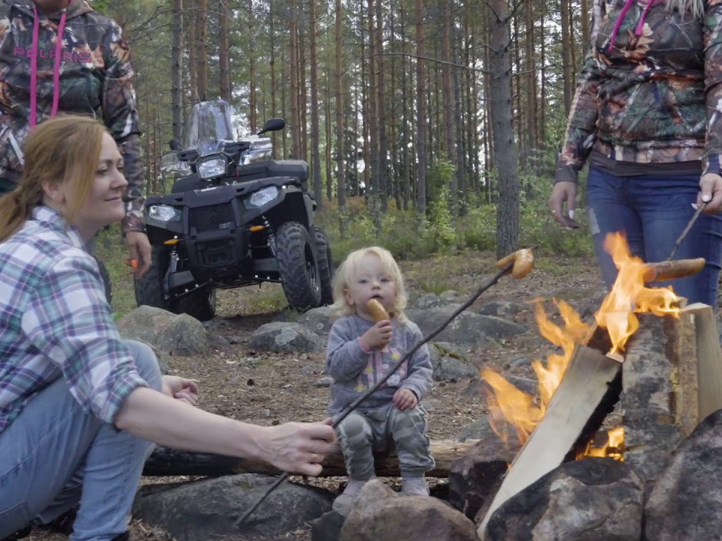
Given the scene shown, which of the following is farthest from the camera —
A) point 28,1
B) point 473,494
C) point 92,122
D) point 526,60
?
point 526,60

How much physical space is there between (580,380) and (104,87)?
2538 millimetres

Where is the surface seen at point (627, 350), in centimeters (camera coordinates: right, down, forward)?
(82, 25, 272)

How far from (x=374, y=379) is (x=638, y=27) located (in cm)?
166

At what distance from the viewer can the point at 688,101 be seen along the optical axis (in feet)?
10.1

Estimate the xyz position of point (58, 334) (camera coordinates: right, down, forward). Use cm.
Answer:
(-73, 16, 215)

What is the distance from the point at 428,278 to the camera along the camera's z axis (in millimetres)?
12049

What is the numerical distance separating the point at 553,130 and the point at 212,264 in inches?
543

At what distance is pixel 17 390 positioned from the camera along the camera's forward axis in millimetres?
2349

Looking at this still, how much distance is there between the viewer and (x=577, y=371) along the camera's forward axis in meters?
2.83

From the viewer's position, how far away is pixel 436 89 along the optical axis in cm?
4123

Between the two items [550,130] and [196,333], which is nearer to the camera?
[196,333]

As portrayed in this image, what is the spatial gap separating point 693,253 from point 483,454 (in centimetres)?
101

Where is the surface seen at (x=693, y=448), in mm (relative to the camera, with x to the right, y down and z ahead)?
(943, 504, 2496)

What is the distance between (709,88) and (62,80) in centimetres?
262

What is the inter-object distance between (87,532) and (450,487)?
1.30m

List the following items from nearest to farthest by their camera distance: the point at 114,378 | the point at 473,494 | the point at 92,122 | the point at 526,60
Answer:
the point at 114,378
the point at 92,122
the point at 473,494
the point at 526,60

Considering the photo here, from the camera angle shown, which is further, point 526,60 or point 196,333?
point 526,60

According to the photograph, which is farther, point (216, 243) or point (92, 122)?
point (216, 243)

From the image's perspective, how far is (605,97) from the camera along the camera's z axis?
10.7 feet

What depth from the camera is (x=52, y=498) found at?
255 cm

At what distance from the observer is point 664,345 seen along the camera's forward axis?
8.71ft

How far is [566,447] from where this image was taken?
8.97ft
